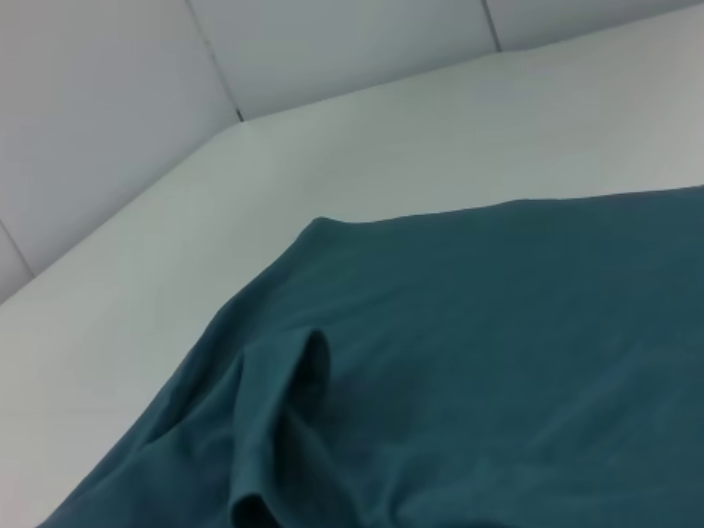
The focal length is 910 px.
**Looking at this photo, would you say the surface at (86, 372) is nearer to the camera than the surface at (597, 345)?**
no

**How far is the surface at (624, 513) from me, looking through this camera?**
approx. 33.4 centimeters

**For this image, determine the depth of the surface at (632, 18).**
approx. 88.2 centimeters

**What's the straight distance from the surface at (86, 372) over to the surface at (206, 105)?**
approx. 59.0 centimeters

